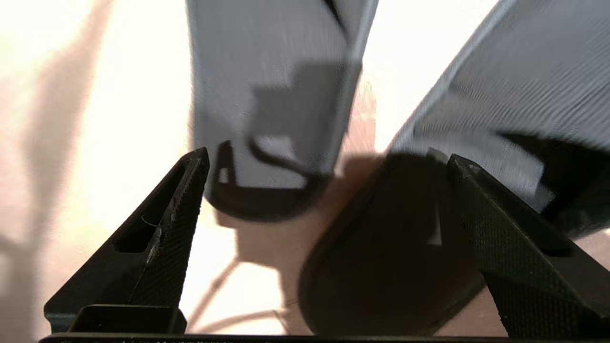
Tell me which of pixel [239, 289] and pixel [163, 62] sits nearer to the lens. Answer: Pixel [163, 62].
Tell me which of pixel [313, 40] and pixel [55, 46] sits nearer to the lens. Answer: Pixel [313, 40].
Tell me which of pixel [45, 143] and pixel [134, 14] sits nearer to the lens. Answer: Pixel [134, 14].
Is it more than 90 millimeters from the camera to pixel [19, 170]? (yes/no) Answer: Yes.
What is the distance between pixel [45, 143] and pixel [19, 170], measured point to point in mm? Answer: 29 millimeters.
